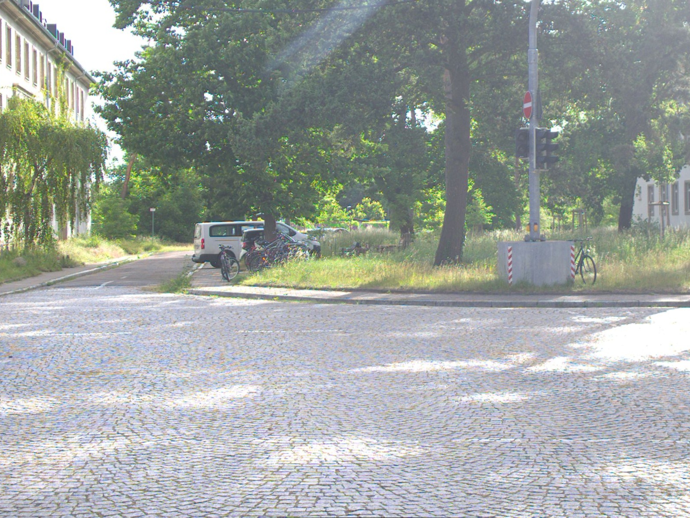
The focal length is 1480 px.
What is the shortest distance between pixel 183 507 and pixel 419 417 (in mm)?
3941

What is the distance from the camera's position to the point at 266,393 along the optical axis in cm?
1319

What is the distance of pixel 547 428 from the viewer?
11052 mm

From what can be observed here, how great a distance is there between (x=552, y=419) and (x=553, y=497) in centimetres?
333

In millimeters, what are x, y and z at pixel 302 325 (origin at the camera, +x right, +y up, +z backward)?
(-637, -992, -22168)

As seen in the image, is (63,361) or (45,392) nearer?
(45,392)

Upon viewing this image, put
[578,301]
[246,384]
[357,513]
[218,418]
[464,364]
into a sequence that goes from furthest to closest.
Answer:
1. [578,301]
2. [464,364]
3. [246,384]
4. [218,418]
5. [357,513]

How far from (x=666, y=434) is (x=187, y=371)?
600cm

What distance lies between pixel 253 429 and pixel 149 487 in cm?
244

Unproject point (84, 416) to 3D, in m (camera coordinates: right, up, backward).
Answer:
(-2.07, -1.24, -11.80)

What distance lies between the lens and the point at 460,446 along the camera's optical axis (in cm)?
1010

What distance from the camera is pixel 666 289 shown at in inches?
1177

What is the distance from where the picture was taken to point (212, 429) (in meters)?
10.8

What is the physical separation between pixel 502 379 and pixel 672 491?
589 cm

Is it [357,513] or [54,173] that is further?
[54,173]

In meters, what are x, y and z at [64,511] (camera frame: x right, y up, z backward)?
(-1.49, -1.33, -7.87)

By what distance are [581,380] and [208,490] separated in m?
6.76

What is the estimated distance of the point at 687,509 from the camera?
8010mm

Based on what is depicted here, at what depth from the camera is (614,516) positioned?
7758 millimetres

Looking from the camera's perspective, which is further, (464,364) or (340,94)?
(340,94)

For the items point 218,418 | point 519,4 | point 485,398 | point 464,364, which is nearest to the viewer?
point 218,418

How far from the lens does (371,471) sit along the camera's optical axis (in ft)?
30.1

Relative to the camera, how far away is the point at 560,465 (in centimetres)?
944
